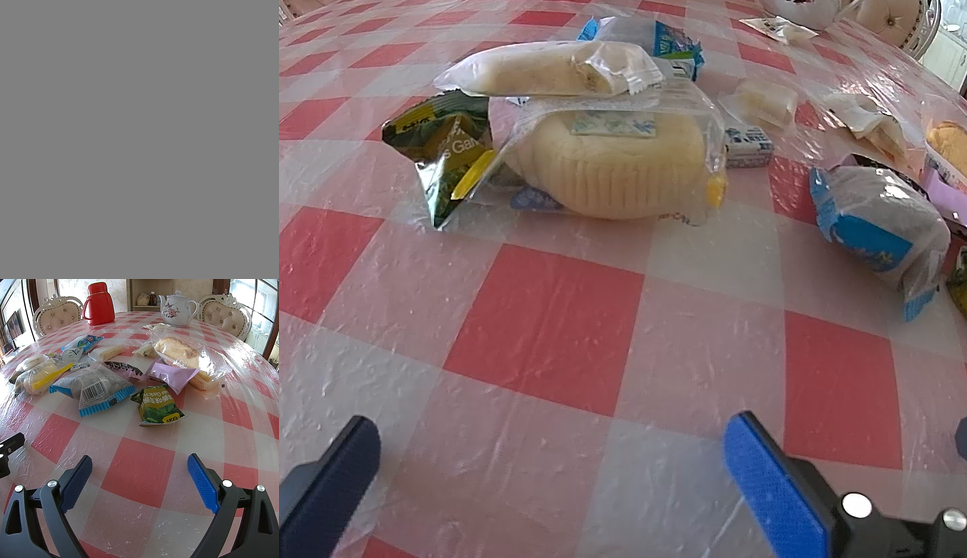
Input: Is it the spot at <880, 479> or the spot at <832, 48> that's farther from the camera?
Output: The spot at <832, 48>, it's more distant.
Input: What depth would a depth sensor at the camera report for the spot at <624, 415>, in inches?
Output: Approximately 4.6 inches.
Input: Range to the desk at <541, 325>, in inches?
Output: 5.2 inches, roughly.
